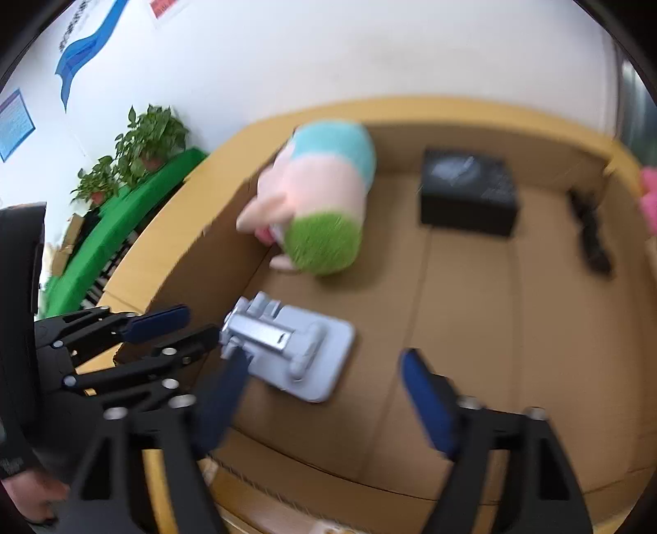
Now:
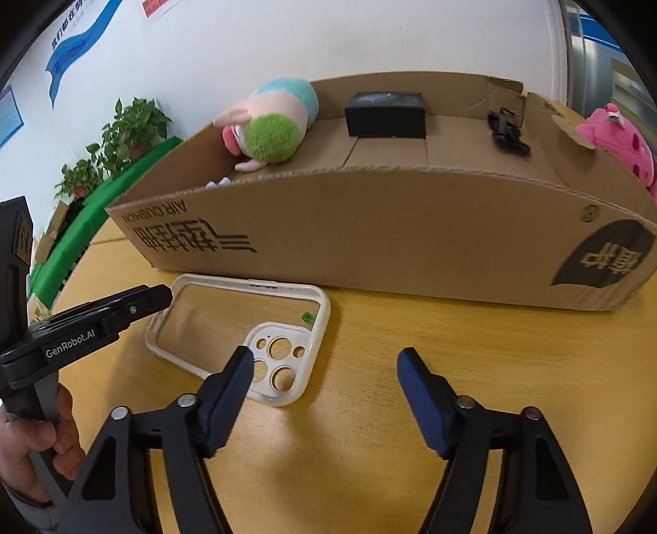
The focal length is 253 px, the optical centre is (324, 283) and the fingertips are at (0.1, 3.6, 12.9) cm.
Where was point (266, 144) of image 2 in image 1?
[319, 262]
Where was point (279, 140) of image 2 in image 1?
[337, 257]
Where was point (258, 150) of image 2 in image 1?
[307, 268]
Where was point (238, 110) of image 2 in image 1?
[273, 199]
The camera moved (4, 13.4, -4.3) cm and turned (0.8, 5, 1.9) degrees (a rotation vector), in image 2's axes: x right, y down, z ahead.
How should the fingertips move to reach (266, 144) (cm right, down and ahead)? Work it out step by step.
Same point in image 1: (319, 262)
Lens distortion: too large to triangulate
Estimated depth: about 23.4 cm
Right of the camera: about -6.2 cm
Down from the camera: about -14.7 cm
From the fingertips = (right, down, depth) - fingertips = (-6.2, -14.7, 23.4) - (0.1, 3.6, 12.9) = (-6.3, -18.3, 10.5) cm
Between the fingers? no
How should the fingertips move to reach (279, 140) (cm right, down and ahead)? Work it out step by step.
Same point in image 1: (337, 257)
Lens distortion: too large to triangulate
Estimated depth: about 23.3 cm
Right of the camera: about -4.8 cm
Down from the camera: about -15.1 cm
From the fingertips = (right, down, depth) - fingertips = (-4.8, -15.1, 23.3) - (0.1, 3.6, 12.9) = (-4.9, -18.7, 10.4) cm
Between the fingers? no
